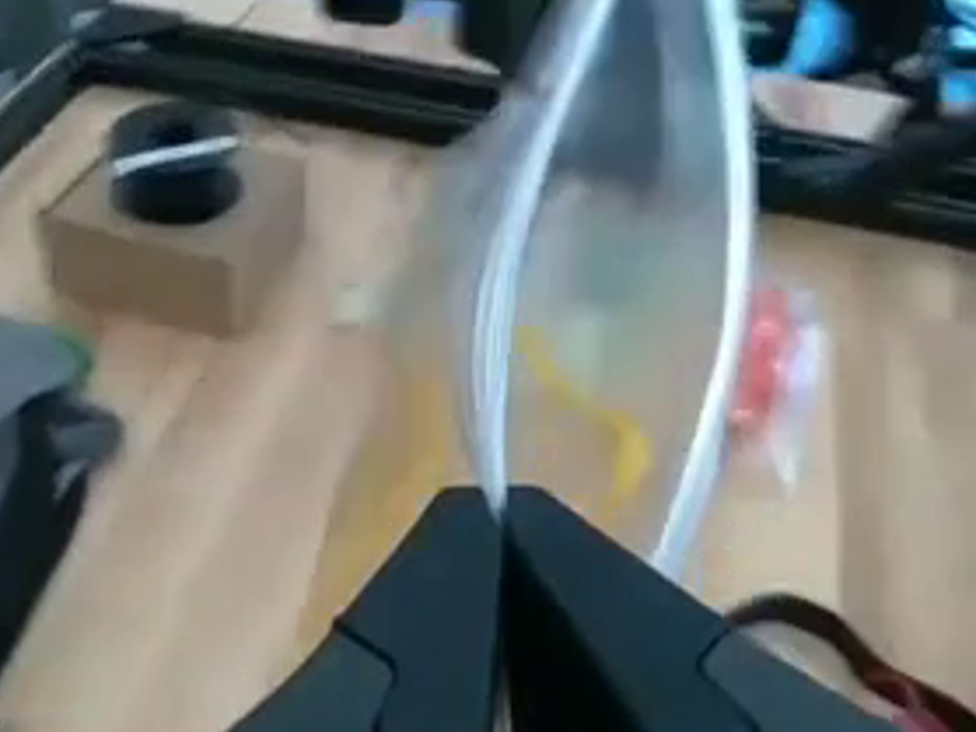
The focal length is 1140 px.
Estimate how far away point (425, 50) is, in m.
0.829
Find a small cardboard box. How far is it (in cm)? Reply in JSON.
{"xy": [183, 274], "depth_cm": 56.6}
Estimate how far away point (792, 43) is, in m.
0.424
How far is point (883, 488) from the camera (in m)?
0.527
